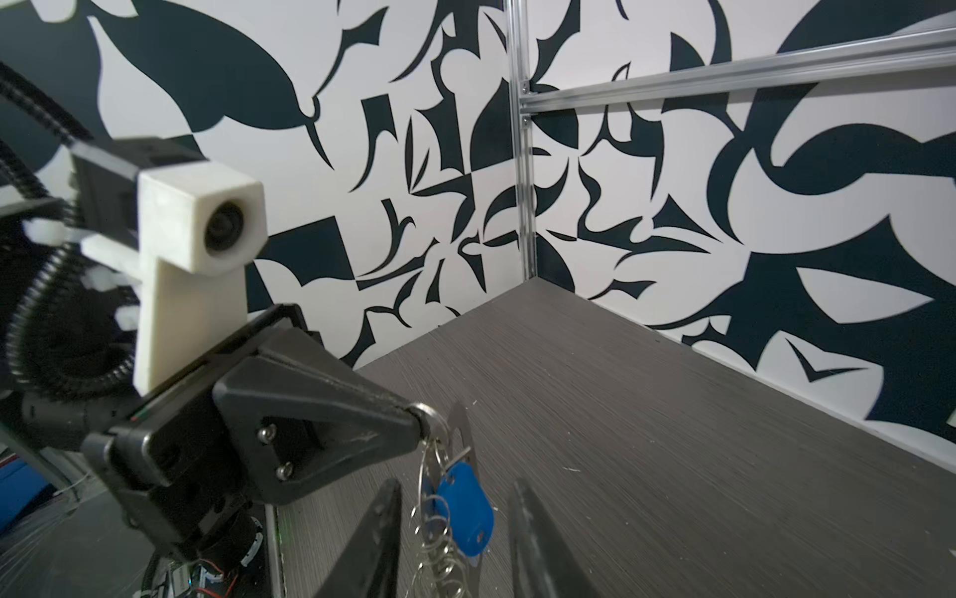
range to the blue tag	14 cm
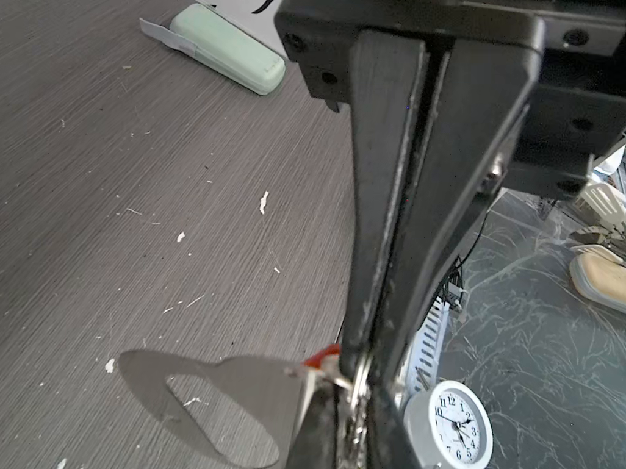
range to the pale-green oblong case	61 cm
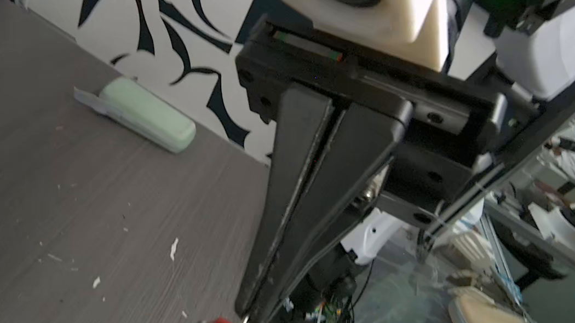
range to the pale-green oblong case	64 cm
